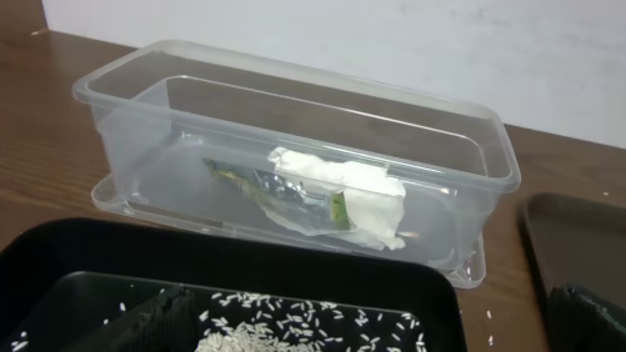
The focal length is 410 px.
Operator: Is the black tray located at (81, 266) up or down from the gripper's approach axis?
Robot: It's down in the gripper's frame.
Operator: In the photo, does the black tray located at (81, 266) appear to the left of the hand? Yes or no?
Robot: yes
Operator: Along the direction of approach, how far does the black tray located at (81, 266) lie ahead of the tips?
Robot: I'd say 13.9 cm.
